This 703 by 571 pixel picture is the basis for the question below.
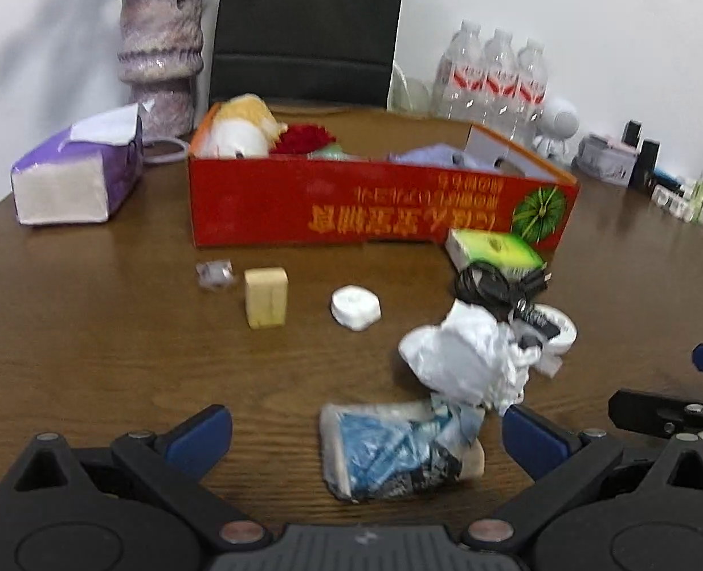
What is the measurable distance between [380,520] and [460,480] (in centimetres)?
4.0

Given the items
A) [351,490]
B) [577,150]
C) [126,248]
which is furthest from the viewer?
[577,150]

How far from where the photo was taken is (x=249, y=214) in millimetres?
296

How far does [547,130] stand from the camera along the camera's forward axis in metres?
0.68

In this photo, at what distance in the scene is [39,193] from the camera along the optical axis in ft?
0.97

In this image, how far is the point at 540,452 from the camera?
105 mm

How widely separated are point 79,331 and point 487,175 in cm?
30.7

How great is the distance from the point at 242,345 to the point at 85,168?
0.22 meters

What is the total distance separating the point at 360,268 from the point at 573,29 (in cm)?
70.8

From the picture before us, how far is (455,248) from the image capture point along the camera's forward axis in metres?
0.32

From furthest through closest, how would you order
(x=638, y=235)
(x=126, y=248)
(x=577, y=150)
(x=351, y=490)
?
(x=577, y=150)
(x=638, y=235)
(x=126, y=248)
(x=351, y=490)

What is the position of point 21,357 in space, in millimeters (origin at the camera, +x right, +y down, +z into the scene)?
(-191, 39, 189)

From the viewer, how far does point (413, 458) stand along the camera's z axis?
15.5 centimetres

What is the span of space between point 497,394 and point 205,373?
0.460 ft

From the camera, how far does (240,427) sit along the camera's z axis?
179mm

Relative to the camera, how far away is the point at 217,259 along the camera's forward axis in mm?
295

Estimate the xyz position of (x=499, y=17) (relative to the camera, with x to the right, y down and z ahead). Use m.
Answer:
(0.255, -0.478, 0.611)

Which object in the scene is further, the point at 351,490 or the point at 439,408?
the point at 439,408

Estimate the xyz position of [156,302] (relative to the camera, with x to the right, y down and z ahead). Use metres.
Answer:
(-0.122, 0.009, 0.247)

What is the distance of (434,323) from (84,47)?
73.4 centimetres

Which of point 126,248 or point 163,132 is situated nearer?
point 126,248

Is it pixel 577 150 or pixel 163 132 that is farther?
pixel 577 150

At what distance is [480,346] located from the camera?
0.17 meters
